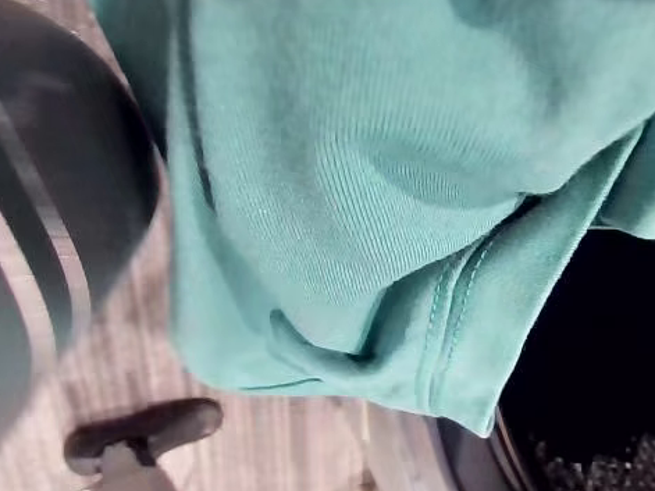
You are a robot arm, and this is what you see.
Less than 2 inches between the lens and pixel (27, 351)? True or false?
false
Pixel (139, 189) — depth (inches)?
4.0 inches
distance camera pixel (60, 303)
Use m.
0.091 metres
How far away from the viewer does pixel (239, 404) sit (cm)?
68.3 centimetres
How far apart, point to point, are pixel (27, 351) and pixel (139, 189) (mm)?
39 millimetres
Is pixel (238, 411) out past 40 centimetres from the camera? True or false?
true
